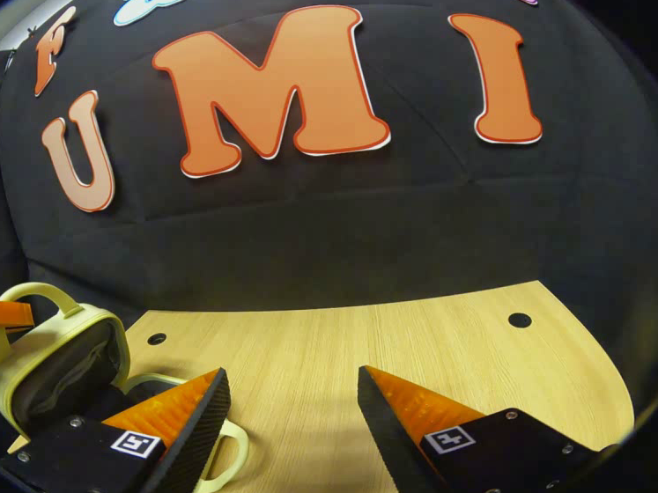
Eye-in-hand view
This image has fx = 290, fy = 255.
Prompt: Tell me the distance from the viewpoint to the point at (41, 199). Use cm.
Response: Estimated at 42.1 centimetres.

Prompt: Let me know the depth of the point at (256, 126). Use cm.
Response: Estimated at 41.0 centimetres.

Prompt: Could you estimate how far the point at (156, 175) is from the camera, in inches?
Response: Close to 18.1 inches.

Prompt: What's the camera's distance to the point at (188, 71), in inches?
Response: 14.0 inches, roughly.

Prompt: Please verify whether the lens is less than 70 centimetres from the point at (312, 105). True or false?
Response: true

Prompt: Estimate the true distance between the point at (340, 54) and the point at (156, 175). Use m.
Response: roughly 0.399 metres

